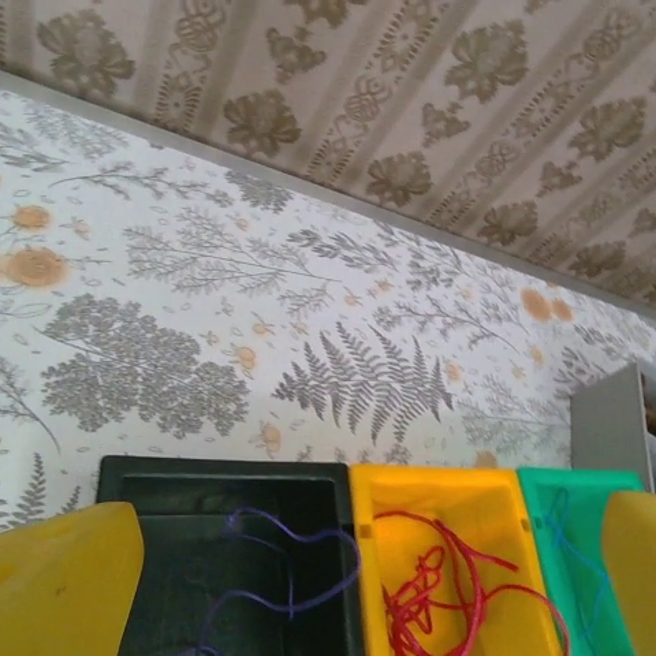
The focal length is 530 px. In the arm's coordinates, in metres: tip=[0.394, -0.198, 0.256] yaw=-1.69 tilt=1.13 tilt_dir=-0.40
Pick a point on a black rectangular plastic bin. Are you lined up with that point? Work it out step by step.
Black rectangular plastic bin: at (182, 499)
Spot straight below the gripper: (133, 631)
Gap right in the image: about 0.006 m
Gap up in the image: about 0.058 m
Image right, in the arm's axes = (cos(yaw), sin(yaw)) = (cos(-1.69), sin(-1.69)) = (-0.119, -0.993)
Image up, in the arm's axes = (-sin(yaw), cos(yaw)) = (0.993, -0.119)
Move = gap right * image right + gap up * image up = 0.006 * (-0.119, -0.993) + 0.058 * (0.993, -0.119) = (0.057, -0.013) m
New position = tip + move = (0.394, -0.198) + (0.057, -0.013) = (0.451, -0.211) m
Distance to move = sqrt(0.057^2 + (-0.013)^2) = 0.058 m
Lined up (within 0.02 m)? 0.058 >= 0.02, so no
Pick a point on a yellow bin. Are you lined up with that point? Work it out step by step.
Yellow bin: at (480, 502)
Spot straight below the gripper: (133, 631)
Gap right in the image: about 0.190 m
Gap up in the image: about 0.076 m
Image right, in the arm's axes = (cos(yaw), sin(yaw)) = (cos(-1.69), sin(-1.69)) = (-0.119, -0.993)
Image up, in the arm's axes = (-sin(yaw), cos(yaw)) = (0.993, -0.119)
Move = gap right * image right + gap up * image up = 0.190 * (-0.119, -0.993) + 0.076 * (0.993, -0.119) = (0.053, -0.198) m
New position = tip + move = (0.394, -0.198) + (0.053, -0.198) = (0.447, -0.396) m
Distance to move = sqrt(0.053^2 + (-0.198)^2) = 0.205 m
Lined up (within 0.02 m)? 0.205 >= 0.02, so no
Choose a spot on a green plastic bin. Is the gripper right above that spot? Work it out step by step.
Green plastic bin: at (565, 499)
Spot straight below the gripper: (133, 631)
Gap right in the image: about 0.271 m
Gap up in the image: about 0.089 m
Image right, in the arm's axes = (cos(yaw), sin(yaw)) = (cos(-1.69), sin(-1.69)) = (-0.119, -0.993)
Image up, in the arm's axes = (-sin(yaw), cos(yaw)) = (0.993, -0.119)
Move = gap right * image right + gap up * image up = 0.271 * (-0.119, -0.993) + 0.089 * (0.993, -0.119) = (0.056, -0.280) m
New position = tip + move = (0.394, -0.198) + (0.056, -0.280) = (0.450, -0.478) m
Distance to move = sqrt(0.056^2 + (-0.280)^2) = 0.286 m
Lined up (within 0.02 m)? 0.286 >= 0.02, so no
